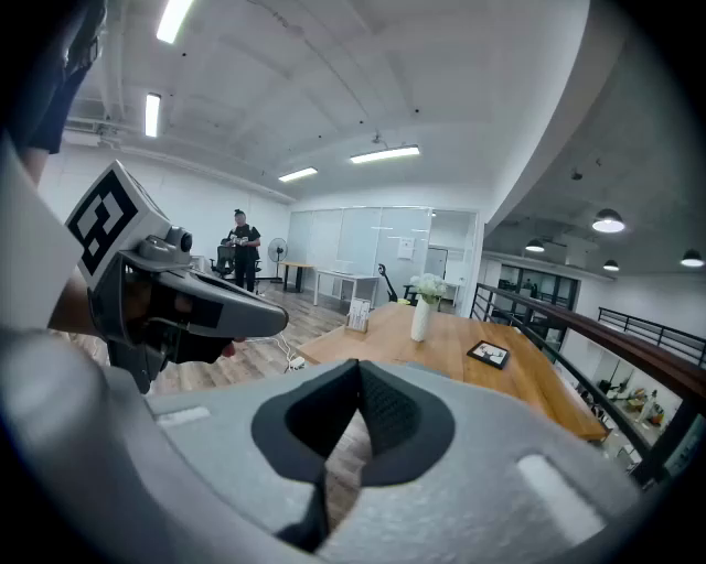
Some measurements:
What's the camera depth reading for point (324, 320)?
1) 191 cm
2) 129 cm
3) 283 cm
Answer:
3
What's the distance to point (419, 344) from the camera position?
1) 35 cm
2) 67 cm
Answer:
2
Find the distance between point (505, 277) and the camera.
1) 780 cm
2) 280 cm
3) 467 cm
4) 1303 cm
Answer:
3
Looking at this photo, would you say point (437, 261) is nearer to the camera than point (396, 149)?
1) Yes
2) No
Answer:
2
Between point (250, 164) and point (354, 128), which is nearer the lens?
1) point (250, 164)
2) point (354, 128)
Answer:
2
